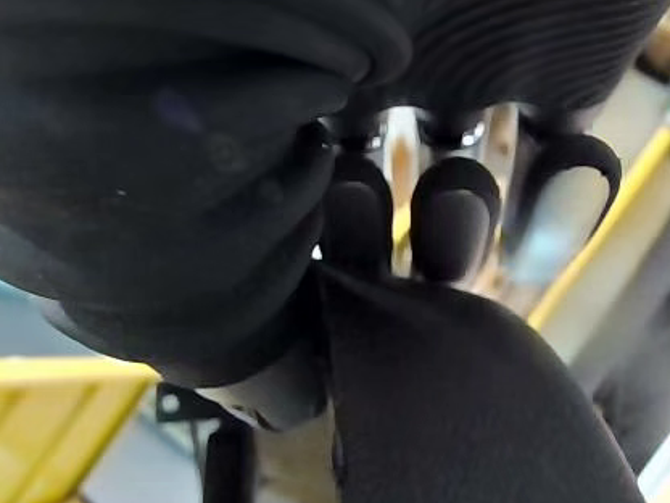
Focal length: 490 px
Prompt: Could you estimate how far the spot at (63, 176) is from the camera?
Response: 0.053 metres

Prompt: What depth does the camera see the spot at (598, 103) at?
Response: 0.094 metres

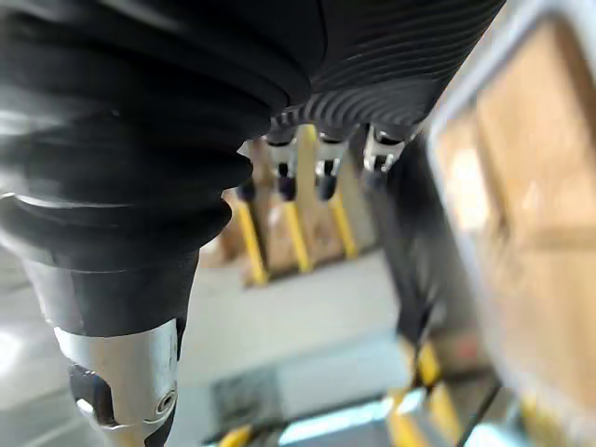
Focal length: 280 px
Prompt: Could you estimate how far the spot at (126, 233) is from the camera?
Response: 0.054 metres

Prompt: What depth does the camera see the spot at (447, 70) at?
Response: 0.077 metres

